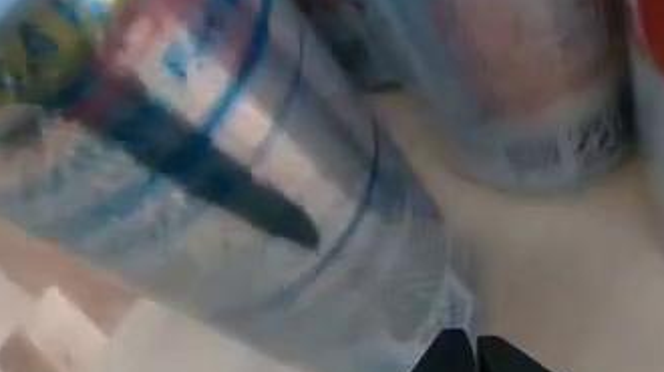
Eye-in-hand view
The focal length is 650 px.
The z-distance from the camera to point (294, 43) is 99 mm.
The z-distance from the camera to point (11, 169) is 74 mm.
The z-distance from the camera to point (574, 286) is 161 mm.
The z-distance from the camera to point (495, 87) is 137 mm.
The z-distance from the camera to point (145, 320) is 224 mm.
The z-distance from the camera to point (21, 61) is 67 mm.
